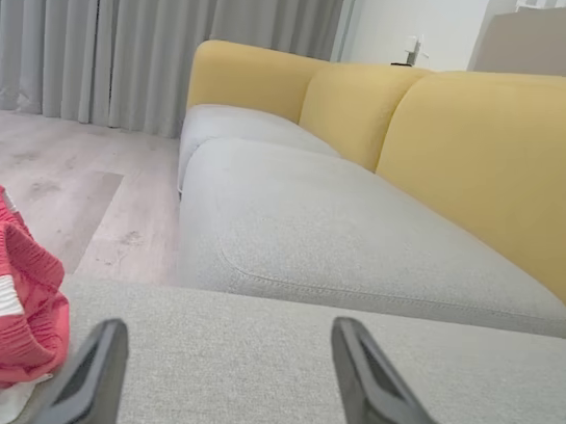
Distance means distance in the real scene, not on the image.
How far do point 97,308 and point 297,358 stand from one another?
16.2 cm

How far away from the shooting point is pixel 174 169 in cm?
271.7

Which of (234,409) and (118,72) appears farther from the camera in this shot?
(118,72)

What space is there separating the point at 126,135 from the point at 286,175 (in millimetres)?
2580

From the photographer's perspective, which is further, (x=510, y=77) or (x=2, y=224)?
(x=510, y=77)

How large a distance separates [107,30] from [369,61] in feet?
5.72

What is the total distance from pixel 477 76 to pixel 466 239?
0.62 metres

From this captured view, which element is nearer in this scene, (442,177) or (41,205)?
(442,177)

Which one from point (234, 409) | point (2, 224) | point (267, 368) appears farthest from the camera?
point (267, 368)

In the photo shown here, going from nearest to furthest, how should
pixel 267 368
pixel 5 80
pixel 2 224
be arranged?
pixel 2 224
pixel 267 368
pixel 5 80

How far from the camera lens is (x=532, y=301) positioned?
0.76m

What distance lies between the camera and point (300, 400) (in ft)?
1.02

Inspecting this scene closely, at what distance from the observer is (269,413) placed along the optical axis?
29.2cm

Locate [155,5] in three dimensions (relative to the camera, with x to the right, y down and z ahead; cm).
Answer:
(-84.6, -134.9, 351.7)

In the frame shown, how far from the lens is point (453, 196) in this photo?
4.163 ft

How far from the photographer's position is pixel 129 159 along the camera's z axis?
2.75 metres

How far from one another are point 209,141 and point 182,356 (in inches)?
51.86

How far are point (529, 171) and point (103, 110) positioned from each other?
3.16 meters

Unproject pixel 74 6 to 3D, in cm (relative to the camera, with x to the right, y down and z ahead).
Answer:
(-135.9, -133.3, 340.9)

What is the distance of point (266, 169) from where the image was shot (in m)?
1.16

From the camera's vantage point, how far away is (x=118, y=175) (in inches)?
93.40

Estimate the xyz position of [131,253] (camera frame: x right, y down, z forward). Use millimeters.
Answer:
(-452, 120, 1487)

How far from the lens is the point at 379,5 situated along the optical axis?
3.01 meters
